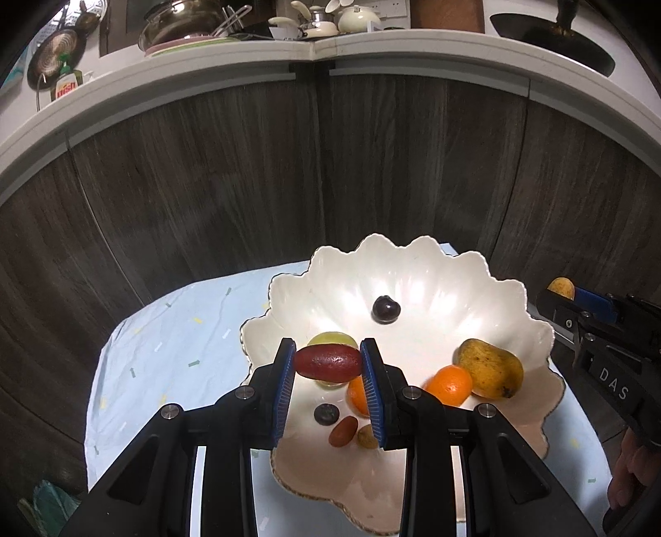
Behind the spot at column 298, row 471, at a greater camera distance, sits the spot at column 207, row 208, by 25.0 centimeters.
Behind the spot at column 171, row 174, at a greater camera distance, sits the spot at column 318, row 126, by 15.4 centimeters.
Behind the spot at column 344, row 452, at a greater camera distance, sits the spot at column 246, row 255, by 31.6 centimeters.
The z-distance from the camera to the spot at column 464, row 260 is 25.9 centimeters.
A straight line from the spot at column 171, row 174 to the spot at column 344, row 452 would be 40.8 centimeters long.
